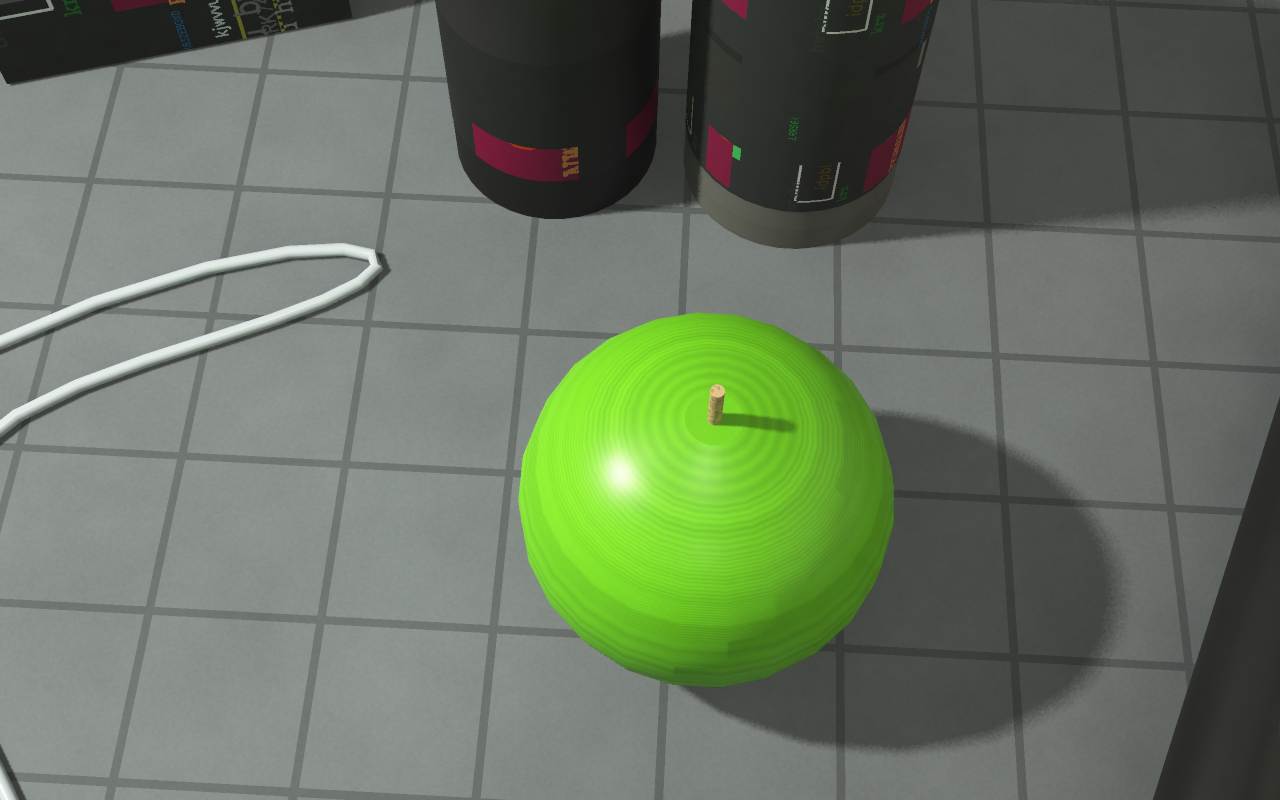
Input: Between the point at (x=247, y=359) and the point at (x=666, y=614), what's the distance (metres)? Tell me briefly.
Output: Estimated: 0.131 m.
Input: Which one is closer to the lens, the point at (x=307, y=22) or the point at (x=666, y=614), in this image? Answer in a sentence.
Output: That would be the point at (x=666, y=614).
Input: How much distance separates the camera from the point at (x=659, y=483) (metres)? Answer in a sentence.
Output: The point at (x=659, y=483) sits about 0.271 m away.
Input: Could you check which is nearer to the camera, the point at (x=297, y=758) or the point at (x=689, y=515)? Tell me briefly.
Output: Going with the point at (x=689, y=515).
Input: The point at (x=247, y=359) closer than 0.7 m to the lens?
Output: Yes.
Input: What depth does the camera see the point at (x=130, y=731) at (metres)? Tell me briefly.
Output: Roughly 0.315 m.
